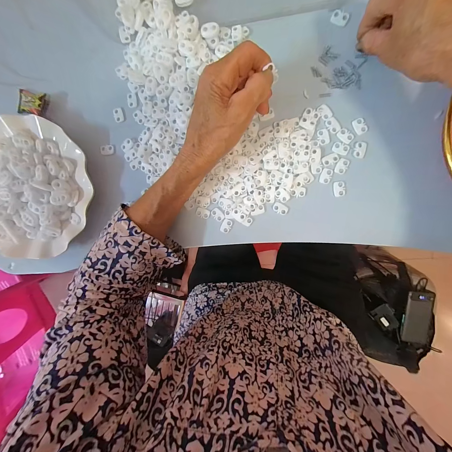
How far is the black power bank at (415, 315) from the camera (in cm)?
58.4
